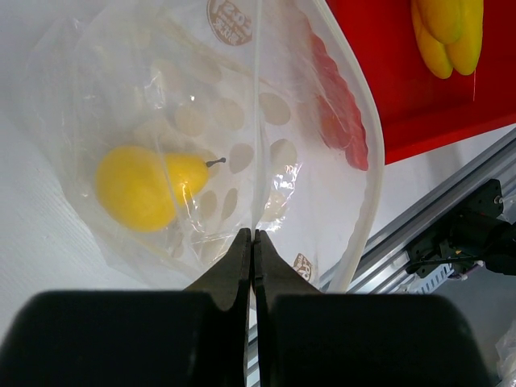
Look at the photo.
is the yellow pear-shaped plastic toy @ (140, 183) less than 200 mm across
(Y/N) Y.
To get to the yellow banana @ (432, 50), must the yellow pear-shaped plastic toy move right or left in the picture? Right.
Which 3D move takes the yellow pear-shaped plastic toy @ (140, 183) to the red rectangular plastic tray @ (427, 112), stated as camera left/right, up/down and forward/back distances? 334 mm to the right, then 102 mm up, then 143 mm forward.
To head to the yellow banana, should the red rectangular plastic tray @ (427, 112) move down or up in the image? Up.
